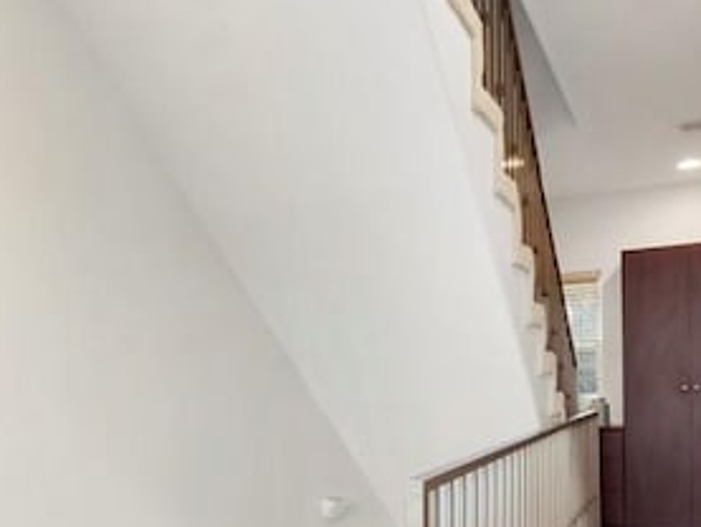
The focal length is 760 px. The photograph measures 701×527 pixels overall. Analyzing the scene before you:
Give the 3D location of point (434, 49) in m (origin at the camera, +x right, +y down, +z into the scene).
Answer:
(0.22, -0.58, 2.24)

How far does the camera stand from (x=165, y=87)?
249 cm

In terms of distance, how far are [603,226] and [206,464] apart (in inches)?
176

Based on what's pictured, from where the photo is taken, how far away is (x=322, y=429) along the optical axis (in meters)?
3.44

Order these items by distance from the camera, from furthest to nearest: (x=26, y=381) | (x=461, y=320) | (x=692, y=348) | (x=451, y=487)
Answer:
(x=692, y=348)
(x=461, y=320)
(x=26, y=381)
(x=451, y=487)

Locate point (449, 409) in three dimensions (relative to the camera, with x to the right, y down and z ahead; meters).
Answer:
(0.44, 0.67, 3.42)

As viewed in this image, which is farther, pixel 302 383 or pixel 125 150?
pixel 302 383

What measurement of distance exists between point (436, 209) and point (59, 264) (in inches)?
48.7

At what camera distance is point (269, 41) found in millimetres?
2351

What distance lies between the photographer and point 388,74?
7.64ft

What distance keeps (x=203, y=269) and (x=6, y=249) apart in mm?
897

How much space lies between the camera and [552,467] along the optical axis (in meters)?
2.93

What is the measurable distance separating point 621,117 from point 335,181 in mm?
2595

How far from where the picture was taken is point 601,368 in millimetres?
6081

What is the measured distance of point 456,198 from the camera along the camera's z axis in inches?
101

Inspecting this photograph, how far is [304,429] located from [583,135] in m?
2.73

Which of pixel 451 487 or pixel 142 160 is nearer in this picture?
pixel 451 487

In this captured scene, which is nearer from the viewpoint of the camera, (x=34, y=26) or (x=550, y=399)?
(x=34, y=26)

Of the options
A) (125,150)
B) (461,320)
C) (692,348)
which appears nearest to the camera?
(125,150)

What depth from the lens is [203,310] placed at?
110 inches

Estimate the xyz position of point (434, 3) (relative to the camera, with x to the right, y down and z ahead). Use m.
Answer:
(0.22, -0.69, 2.20)

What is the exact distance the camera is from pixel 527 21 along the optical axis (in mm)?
3678

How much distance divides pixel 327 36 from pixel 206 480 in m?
1.57
